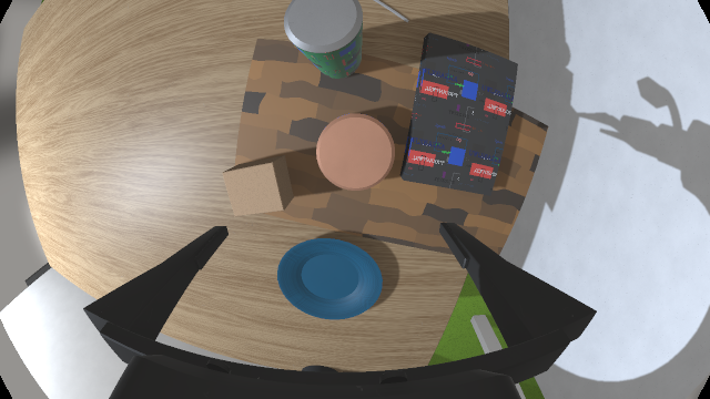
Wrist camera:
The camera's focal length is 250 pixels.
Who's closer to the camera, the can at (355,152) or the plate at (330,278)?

The can

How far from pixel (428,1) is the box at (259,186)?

30.2 cm

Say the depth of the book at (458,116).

25.1 cm

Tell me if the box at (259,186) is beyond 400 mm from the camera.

No

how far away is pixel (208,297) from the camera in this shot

38.5 cm

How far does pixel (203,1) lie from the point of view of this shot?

21.6 cm

